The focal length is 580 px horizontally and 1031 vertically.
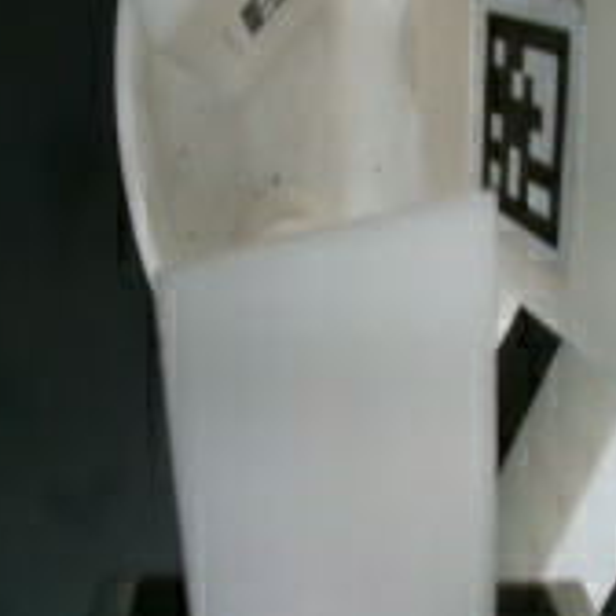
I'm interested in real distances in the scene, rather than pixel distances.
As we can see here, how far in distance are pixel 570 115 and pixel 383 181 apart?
0.07 meters

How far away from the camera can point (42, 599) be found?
177mm

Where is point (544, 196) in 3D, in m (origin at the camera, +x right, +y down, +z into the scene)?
(0.039, -0.010, 0.098)

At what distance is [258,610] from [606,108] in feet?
0.21

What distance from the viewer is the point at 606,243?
0.09m

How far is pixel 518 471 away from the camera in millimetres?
182

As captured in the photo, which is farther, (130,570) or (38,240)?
(130,570)

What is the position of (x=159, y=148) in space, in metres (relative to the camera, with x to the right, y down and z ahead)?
(-0.039, -0.023, 0.151)

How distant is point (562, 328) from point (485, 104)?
1.14 inches

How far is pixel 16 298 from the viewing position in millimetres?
157

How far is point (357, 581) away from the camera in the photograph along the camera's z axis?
2.94 inches

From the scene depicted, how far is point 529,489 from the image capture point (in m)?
0.18

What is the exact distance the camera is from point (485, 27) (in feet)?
0.36

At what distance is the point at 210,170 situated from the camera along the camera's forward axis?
0.15 metres

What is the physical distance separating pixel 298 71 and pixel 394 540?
0.09 meters

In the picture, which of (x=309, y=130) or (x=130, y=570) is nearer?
(x=309, y=130)

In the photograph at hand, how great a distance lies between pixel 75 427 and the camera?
167mm

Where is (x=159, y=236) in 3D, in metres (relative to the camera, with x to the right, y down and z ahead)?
(-0.038, -0.010, 0.146)

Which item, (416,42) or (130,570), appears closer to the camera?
(416,42)

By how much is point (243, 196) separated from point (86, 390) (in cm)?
5.6
